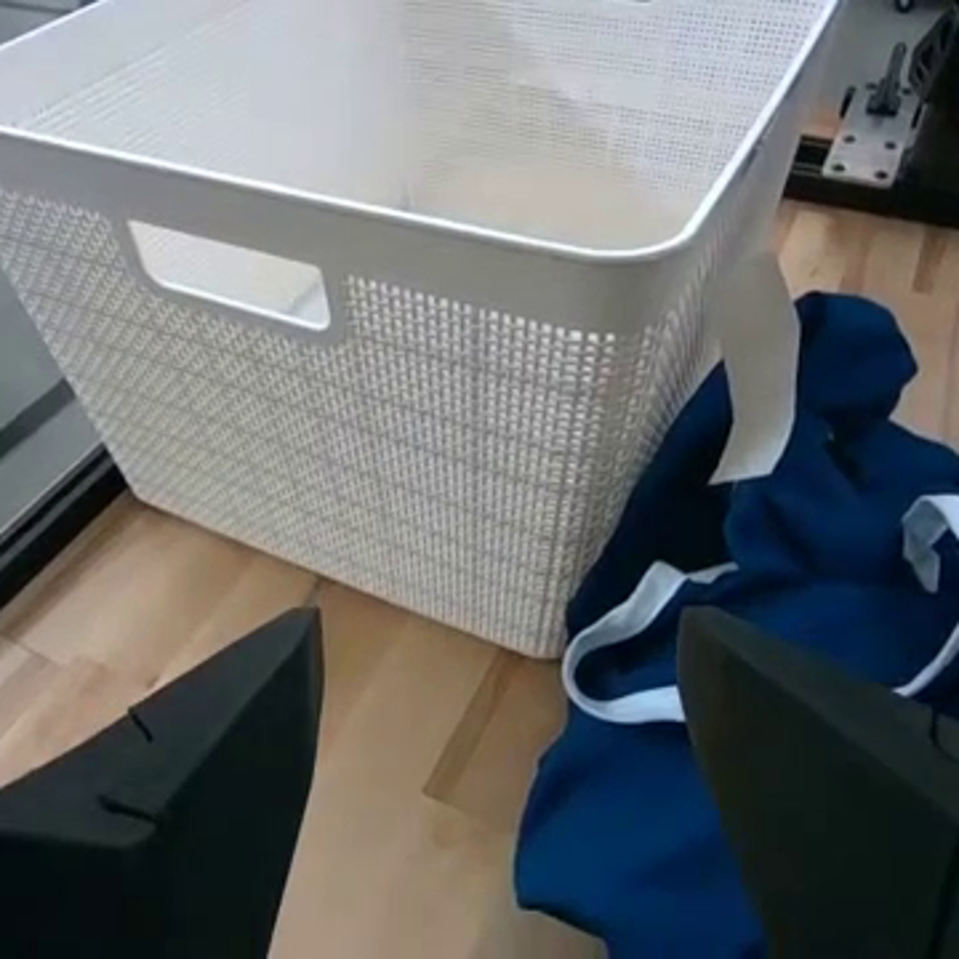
how far left-right is the white bin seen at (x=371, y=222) relative to the hand
(Unit: m) No need to be exact.
left by 0.03m
Should the gripper go up or down in the onboard camera view so it's aimed squarely at the white bin?
up
What's the depth to the white bin in m? No need to be exact.
0.24m
